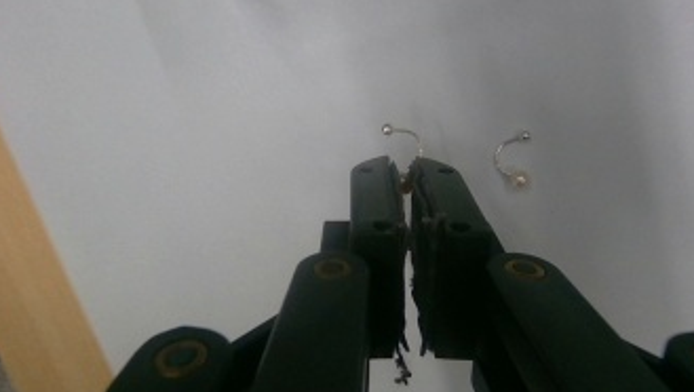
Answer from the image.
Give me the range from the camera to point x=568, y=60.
0.126 metres
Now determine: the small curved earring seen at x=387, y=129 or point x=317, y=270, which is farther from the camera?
The small curved earring seen at x=387, y=129
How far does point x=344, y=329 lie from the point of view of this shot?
0.061 metres
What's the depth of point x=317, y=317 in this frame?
0.064 metres
